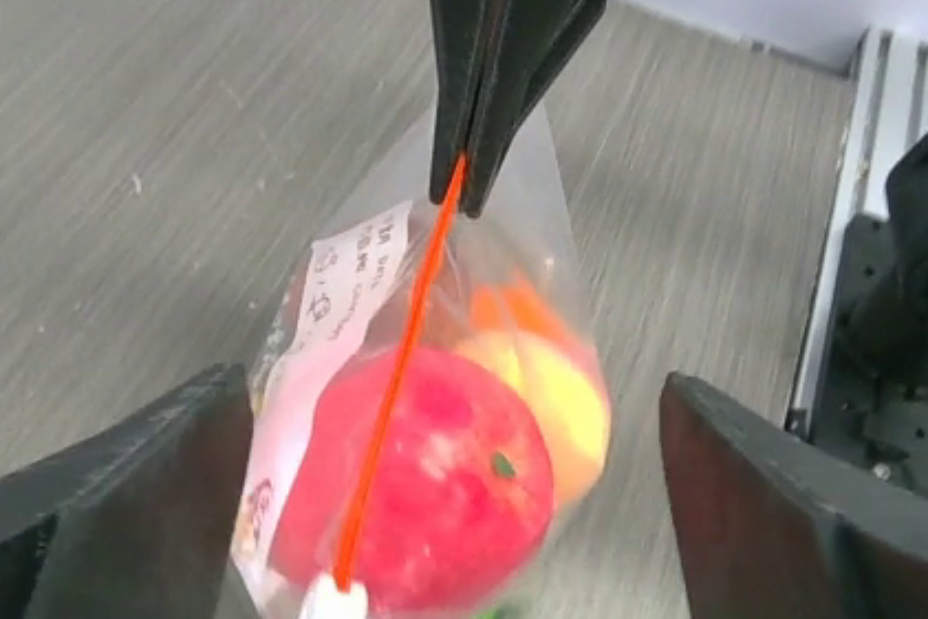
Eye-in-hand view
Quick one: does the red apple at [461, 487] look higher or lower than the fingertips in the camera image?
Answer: The red apple at [461, 487] is lower in the camera image.
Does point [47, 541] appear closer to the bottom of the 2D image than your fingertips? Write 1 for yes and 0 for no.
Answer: 1.
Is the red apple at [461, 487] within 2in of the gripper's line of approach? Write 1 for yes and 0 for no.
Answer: 0
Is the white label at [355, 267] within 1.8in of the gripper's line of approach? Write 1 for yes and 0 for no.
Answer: 0
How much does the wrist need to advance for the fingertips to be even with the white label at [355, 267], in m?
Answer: That'd be 0.087m.
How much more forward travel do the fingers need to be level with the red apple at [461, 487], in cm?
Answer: It's 1.5cm.
